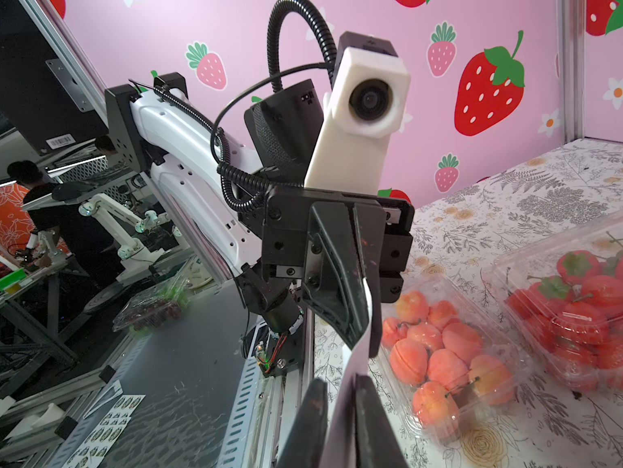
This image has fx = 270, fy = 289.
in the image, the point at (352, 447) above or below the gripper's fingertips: Below.
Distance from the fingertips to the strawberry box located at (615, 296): 32.1 cm.
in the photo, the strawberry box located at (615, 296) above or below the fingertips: Above.
